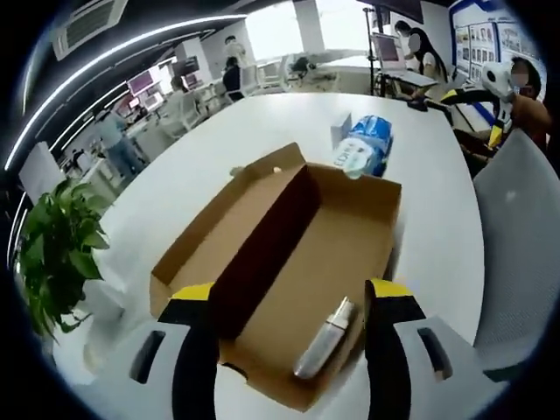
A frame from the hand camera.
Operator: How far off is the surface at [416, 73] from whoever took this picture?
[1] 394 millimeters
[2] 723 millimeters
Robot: [2]
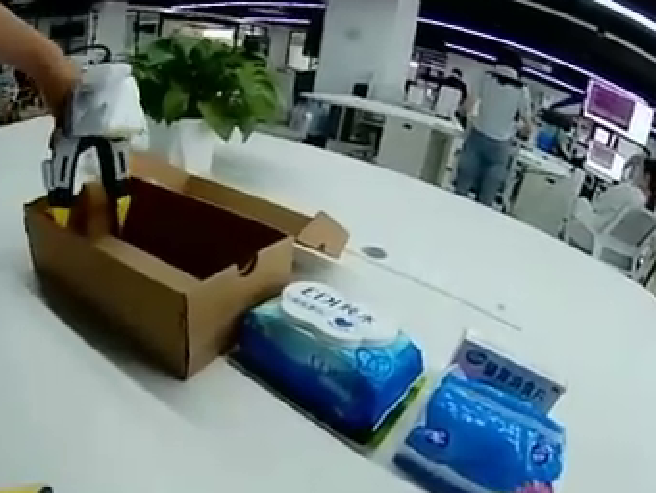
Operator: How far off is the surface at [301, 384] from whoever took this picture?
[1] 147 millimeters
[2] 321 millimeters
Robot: [2]
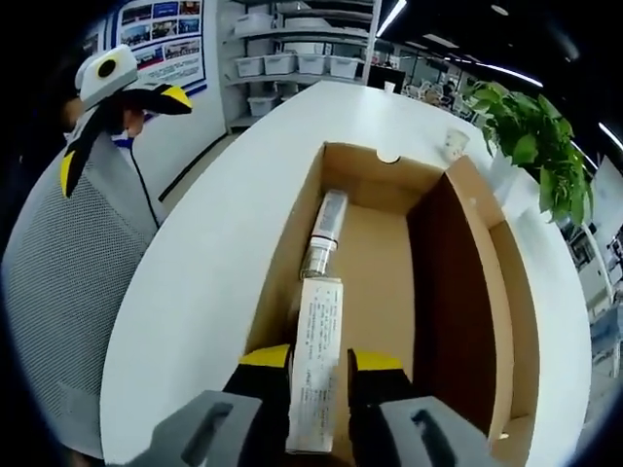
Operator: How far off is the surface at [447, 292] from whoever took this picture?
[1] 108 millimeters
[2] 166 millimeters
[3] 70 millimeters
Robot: [2]
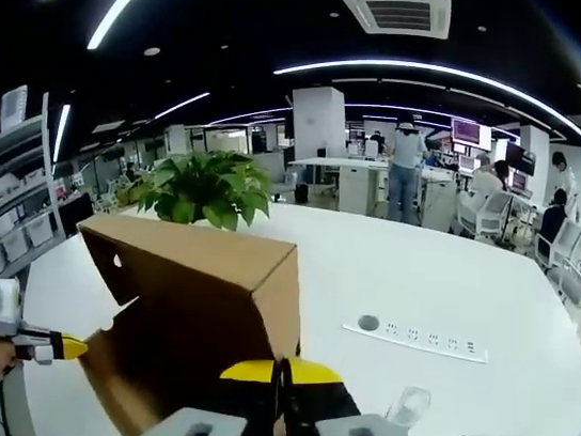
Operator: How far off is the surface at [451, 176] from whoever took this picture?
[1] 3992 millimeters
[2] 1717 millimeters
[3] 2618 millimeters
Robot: [3]
